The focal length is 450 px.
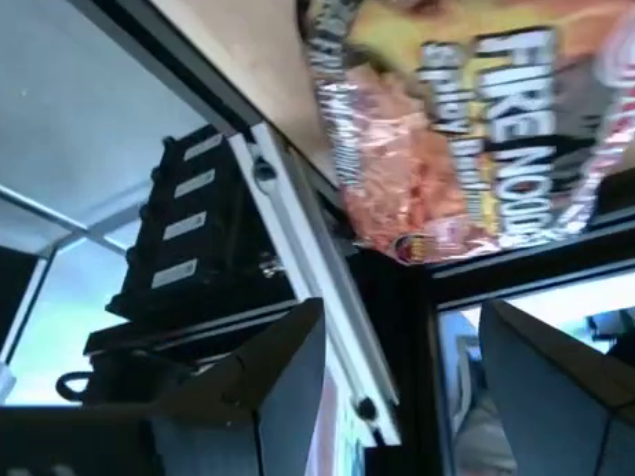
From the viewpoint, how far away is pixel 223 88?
0.175 metres

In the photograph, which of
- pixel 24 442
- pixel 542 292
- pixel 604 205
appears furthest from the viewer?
pixel 542 292

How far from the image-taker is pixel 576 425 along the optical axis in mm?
61

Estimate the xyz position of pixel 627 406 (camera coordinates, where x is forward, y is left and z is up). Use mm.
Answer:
(54, -41, -22)

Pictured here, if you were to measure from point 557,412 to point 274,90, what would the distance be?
14.8 centimetres

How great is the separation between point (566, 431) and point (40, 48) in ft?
3.880

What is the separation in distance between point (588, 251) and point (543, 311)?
77 millimetres

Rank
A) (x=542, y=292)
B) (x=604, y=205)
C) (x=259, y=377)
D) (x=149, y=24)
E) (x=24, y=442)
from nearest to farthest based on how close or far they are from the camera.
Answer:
(x=24, y=442) < (x=259, y=377) < (x=149, y=24) < (x=604, y=205) < (x=542, y=292)

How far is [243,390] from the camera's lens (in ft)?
0.207

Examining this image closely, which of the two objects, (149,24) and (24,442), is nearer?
(24,442)

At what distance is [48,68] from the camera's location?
1024 mm

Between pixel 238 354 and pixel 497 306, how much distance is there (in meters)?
0.056

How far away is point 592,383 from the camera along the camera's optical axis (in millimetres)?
60

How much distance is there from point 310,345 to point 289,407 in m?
0.014

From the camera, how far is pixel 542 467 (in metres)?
0.072

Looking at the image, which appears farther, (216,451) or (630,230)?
(630,230)

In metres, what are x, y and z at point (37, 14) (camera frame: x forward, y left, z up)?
(0.916, 0.537, 0.432)

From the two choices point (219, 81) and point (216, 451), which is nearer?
point (216, 451)

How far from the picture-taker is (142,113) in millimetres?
1125

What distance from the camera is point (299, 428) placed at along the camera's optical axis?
7.9 cm

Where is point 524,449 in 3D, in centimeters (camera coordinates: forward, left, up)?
(7.8, -3.8, -3.9)

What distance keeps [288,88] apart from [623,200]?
165mm

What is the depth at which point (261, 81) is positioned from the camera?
0.171 m
